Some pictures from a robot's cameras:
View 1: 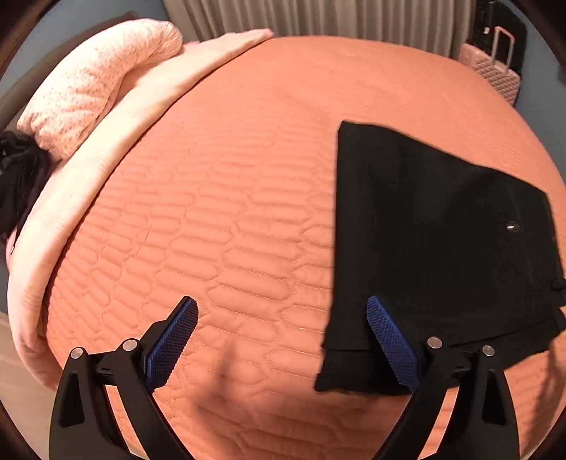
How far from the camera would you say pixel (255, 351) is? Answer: 13.2 centimetres
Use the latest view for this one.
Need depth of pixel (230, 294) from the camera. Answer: 15.3 centimetres
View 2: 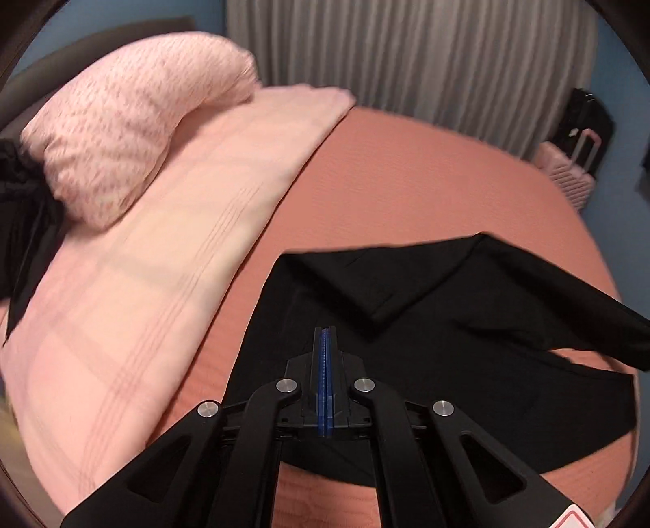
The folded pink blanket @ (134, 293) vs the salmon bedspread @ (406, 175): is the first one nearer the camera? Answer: yes
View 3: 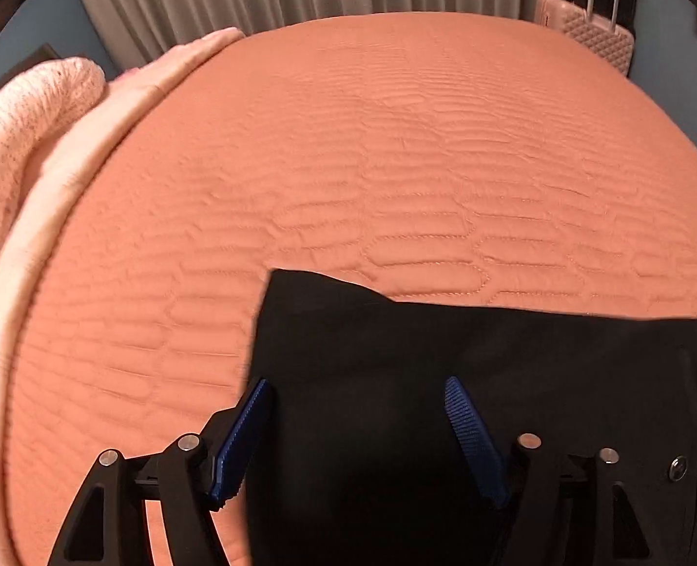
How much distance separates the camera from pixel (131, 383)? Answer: 15.2 centimetres
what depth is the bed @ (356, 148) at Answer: 22.8 centimetres
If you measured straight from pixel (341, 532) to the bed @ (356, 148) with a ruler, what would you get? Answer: 25.2 centimetres
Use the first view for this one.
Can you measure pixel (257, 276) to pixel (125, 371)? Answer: 11.7 centimetres
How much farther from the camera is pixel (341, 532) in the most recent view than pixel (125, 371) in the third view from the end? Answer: 5.0 centimetres
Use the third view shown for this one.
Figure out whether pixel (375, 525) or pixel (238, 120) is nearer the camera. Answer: pixel (375, 525)
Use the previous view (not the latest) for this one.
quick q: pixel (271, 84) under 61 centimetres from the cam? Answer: no
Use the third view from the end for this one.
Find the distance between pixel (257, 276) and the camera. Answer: 15.8 centimetres
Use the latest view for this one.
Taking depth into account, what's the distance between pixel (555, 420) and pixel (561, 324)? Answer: 5.0 centimetres
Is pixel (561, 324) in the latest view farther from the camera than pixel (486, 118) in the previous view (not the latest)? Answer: no
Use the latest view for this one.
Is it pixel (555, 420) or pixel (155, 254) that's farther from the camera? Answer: pixel (155, 254)
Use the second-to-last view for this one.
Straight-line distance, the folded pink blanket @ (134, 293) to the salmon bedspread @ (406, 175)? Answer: 63.2 centimetres
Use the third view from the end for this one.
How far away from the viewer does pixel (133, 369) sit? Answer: 4.9 centimetres
